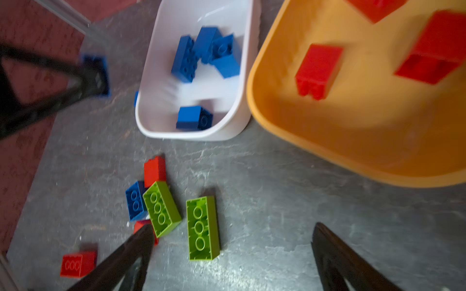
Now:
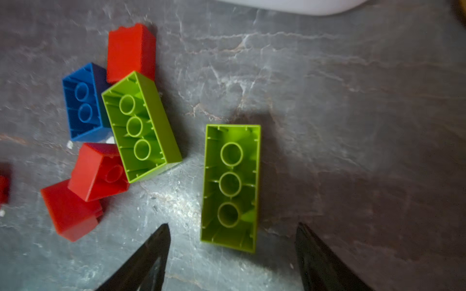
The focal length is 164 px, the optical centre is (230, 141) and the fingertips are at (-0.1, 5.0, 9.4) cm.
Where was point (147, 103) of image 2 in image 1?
[162, 195]
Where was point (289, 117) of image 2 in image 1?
[226, 186]
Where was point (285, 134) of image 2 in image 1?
[225, 195]
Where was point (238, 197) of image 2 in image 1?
[203, 233]
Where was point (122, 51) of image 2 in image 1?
[150, 171]
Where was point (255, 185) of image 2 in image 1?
[208, 226]
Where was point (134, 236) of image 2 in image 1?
[163, 272]
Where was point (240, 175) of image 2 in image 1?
[202, 222]
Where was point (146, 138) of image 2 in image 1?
[163, 212]
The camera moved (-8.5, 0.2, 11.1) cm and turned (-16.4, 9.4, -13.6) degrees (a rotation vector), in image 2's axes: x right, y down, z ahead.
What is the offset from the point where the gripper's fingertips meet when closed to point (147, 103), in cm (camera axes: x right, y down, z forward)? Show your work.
In image 1: (162, 195)
Lens distortion: small, but non-square pixels can throw off triangulation
Depth by eye ≈ 10.8 cm
Right of the camera = (x - centre x) * depth / focal length = (147 - 230) * 10.8 / 164 = -5.5 cm
Down from the camera = (y - centre y) * depth / focal length = (103 - 141) * 10.8 / 164 = -2.5 cm
Offset = (right, down, depth) - fingertips = (-5.5, -2.5, 10.8) - (-0.1, 5.0, 9.4) = (-5.4, -7.5, 1.4) cm
Would the fingertips close on that exact spot? no
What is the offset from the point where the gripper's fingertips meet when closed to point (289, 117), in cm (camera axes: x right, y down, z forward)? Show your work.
In image 1: (226, 186)
Lens distortion: small
Without the rotation = (226, 186) rotated by (16.4, -9.4, 13.6) degrees = (195, 133)
Shift in x = 195 - 289 = -94 px
Pixels from centre = 195 - 230 = -35 px
Depth = (focal length * move right - pixels from centre * move ahead) / shift = (164 * (-8.5) - (-35) * 11.1) / (-94) = (-1394 - (-388.5)) / (-94) = -1005.5 / (-94) = 10.7 cm
Right of the camera = (x - centre x) * depth / focal length = (289 - 230) * 10.7 / 164 = 3.8 cm
Down from the camera = (y - centre y) * depth / focal length = (117 - 141) * 10.7 / 164 = -1.6 cm
Offset = (right, down, depth) - fingertips = (3.8, -1.6, 10.7) - (-0.1, 5.0, 9.4) = (3.9, -6.6, 1.3) cm
Would the fingertips close on that exact spot? no
